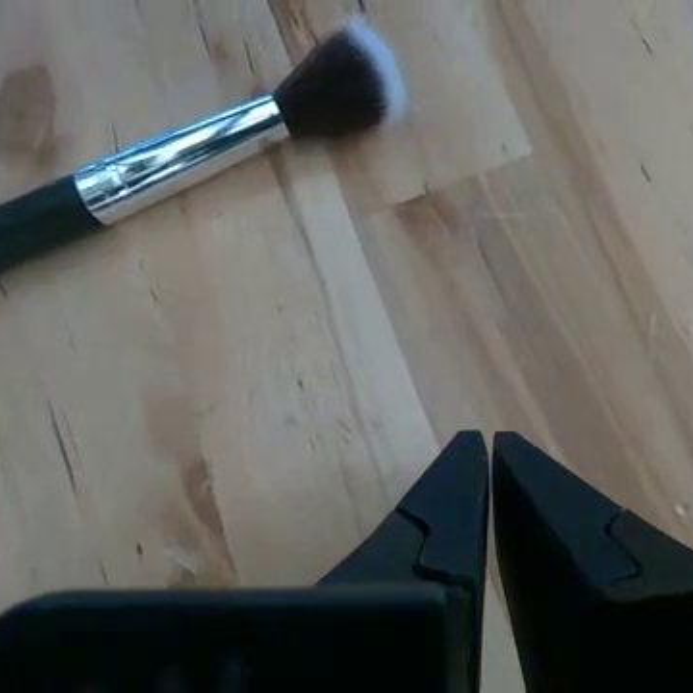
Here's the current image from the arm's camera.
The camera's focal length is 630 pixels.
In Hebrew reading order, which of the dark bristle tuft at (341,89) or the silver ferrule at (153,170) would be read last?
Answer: the silver ferrule
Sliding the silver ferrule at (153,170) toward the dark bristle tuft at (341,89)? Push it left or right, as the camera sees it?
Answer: right
